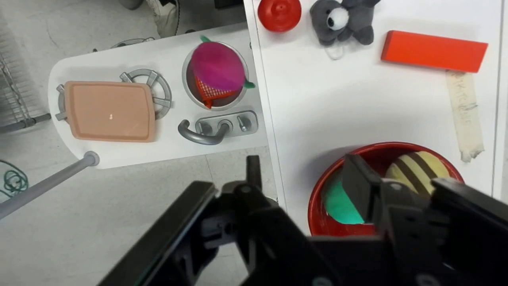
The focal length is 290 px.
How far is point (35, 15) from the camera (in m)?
1.152
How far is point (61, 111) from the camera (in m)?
0.746
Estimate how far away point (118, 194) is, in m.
1.332
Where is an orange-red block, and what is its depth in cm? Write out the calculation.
Location: (422, 50)
Edges: (384, 45), (482, 58)
Span in the image = √((482 - 384)² + (58 - 45)²) = 99 px
True span ≈ 9.6 cm
Depth = focal length · true span / span in the image = 290 · 9.6 / 99 = 28.1 cm
